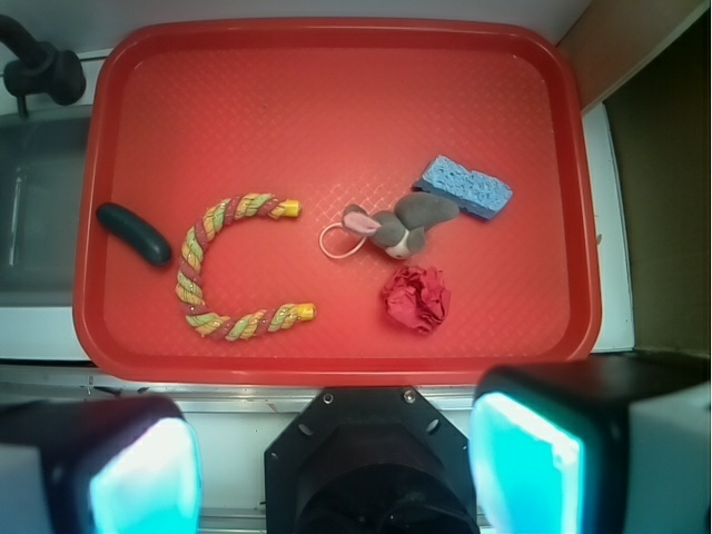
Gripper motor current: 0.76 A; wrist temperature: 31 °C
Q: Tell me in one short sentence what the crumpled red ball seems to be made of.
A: It seems to be made of crumpled paper.
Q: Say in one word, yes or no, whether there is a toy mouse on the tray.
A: Yes
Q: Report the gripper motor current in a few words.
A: 0.76 A
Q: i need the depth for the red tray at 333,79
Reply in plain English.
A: The distance from the camera to the red tray at 333,79 is 30.1 centimetres.
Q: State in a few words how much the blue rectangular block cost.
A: Can't tell from the photo.
